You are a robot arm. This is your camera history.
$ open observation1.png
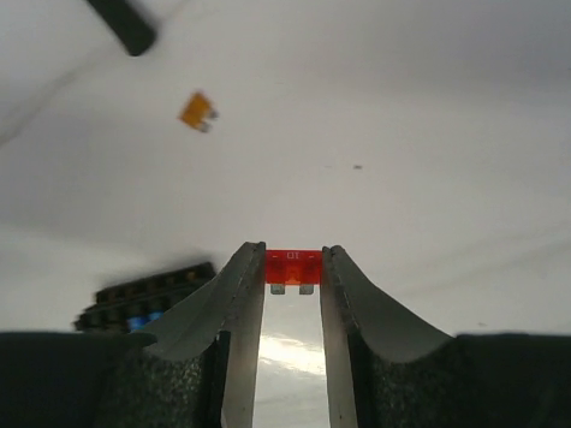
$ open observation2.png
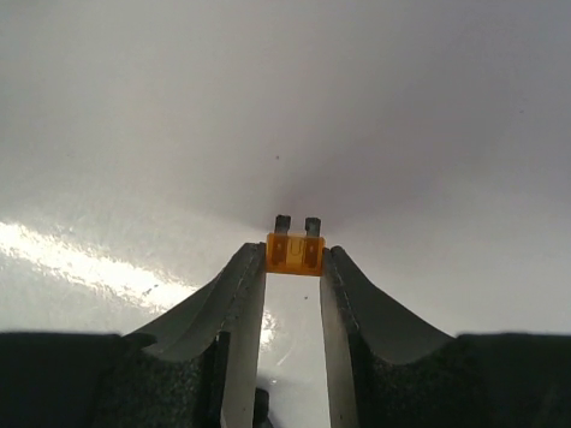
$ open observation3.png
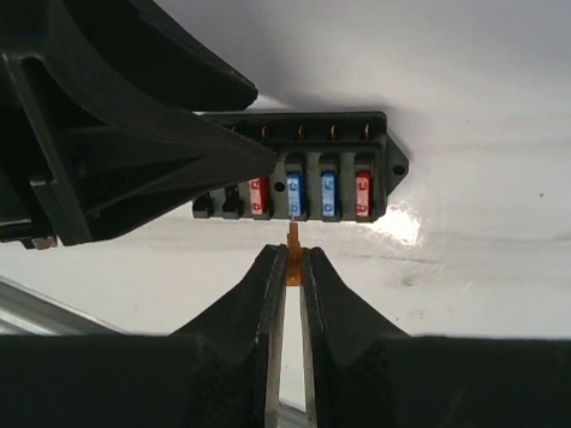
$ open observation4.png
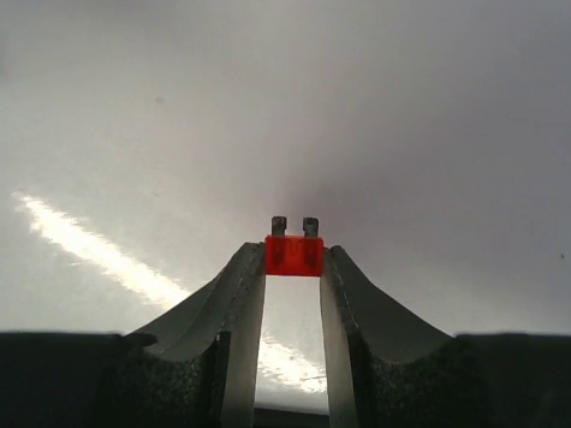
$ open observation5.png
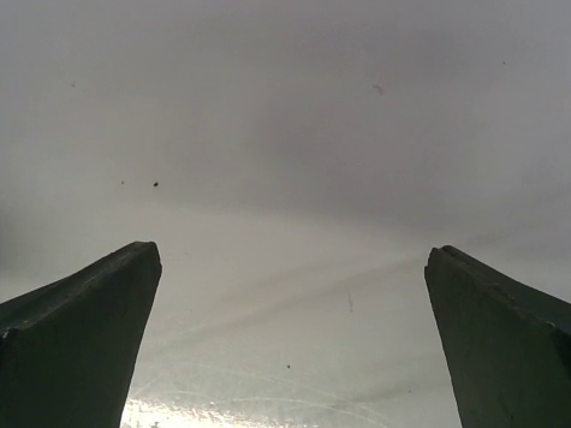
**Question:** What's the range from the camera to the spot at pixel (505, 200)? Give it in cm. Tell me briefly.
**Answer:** It's about 19.7 centimetres away.

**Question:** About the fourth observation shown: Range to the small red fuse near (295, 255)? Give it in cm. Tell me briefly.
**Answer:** 14.5 centimetres or so.

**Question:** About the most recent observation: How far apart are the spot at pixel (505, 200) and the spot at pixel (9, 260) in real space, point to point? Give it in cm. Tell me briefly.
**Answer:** I get 23.3 centimetres.

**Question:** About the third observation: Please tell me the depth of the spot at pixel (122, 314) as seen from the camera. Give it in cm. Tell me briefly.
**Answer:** I'd say 33.2 centimetres.

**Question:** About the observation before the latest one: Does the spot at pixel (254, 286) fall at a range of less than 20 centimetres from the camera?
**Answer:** Yes.

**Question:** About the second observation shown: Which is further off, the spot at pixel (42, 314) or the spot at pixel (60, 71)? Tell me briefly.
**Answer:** The spot at pixel (42, 314) is the farther one.

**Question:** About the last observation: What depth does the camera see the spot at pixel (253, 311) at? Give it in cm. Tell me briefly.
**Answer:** Around 21.6 centimetres.

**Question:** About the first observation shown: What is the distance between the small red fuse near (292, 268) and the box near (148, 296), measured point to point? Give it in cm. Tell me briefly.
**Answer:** Roughly 16.2 centimetres.

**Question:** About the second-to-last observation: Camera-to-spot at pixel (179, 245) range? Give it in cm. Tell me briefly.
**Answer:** The spot at pixel (179, 245) sits about 17.4 centimetres away.

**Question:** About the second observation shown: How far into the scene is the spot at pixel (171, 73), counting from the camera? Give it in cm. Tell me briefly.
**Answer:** The camera is 14.3 centimetres from the spot at pixel (171, 73).

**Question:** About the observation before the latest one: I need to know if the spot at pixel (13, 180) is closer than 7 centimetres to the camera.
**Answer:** No.

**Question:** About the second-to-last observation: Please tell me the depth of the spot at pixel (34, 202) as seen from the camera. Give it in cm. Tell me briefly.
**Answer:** The spot at pixel (34, 202) sits about 17.3 centimetres away.

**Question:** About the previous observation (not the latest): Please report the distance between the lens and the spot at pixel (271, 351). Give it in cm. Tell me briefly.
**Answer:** Approximately 18.2 centimetres.

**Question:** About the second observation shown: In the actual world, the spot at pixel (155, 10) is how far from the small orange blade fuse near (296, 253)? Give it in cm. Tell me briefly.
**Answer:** My estimate is 8.2 centimetres.

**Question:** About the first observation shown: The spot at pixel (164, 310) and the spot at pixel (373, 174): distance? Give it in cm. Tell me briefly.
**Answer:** Around 14.0 centimetres.

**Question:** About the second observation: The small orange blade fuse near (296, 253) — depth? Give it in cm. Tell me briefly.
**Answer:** About 14.2 centimetres.

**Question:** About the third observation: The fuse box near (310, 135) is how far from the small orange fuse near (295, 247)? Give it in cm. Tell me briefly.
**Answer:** ~8.6 centimetres

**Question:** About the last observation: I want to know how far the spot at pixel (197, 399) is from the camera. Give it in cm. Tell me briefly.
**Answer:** It's 22.1 centimetres away.

